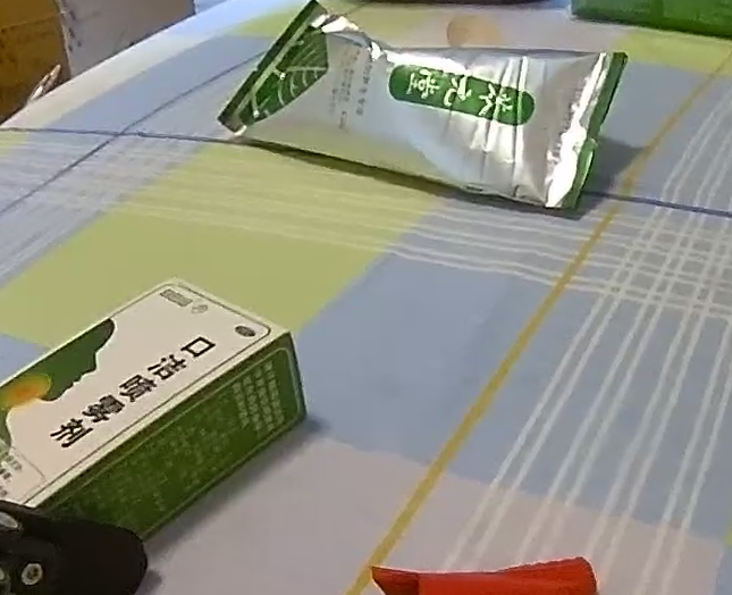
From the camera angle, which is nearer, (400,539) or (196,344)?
(400,539)

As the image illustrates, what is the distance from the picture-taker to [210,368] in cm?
21.7

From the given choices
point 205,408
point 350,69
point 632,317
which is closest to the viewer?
point 205,408

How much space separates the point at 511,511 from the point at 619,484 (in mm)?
29

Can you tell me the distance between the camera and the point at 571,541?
7.45 inches

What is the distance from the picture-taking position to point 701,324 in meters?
0.260

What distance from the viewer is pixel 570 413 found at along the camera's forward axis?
23.0 centimetres

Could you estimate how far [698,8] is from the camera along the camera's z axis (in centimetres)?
51.7

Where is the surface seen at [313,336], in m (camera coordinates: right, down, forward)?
(-0.017, 0.013, 0.279)

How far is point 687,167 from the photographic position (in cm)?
36.0

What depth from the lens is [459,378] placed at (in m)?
0.249

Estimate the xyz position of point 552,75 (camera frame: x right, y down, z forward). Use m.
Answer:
(0.076, -0.097, 0.353)

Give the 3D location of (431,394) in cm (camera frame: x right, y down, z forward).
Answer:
(1.9, 2.8, 24.5)

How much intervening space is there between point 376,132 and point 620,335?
16.3cm

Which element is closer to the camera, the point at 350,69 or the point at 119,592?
the point at 119,592

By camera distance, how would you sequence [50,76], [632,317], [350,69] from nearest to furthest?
[632,317], [350,69], [50,76]

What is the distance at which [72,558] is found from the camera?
0.547ft

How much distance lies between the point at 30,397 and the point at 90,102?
1.242ft

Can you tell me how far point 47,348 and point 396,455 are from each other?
147 millimetres

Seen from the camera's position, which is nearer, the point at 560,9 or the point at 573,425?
the point at 573,425

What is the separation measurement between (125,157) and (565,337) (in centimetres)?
28.5

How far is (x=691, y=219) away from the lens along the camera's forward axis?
320 millimetres

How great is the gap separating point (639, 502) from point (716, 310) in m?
0.096
